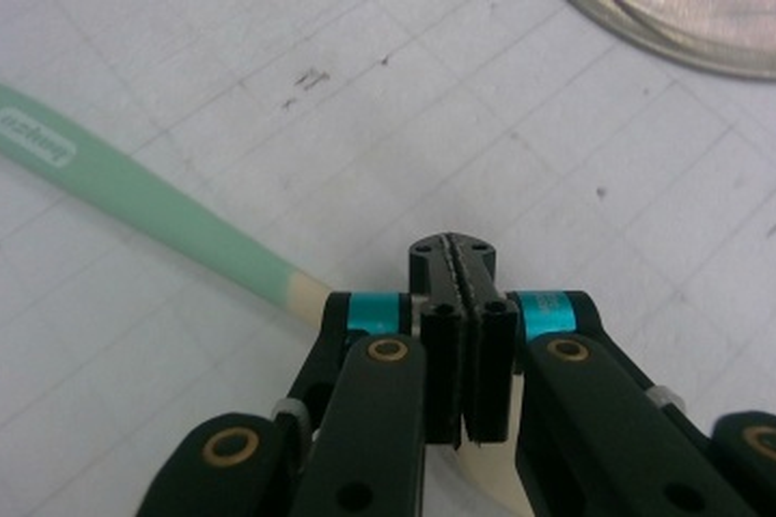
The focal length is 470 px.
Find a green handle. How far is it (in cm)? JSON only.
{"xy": [1, 115], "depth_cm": 12.4}
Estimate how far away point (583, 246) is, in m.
0.117
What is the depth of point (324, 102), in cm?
12.7
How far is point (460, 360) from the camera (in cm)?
7.3
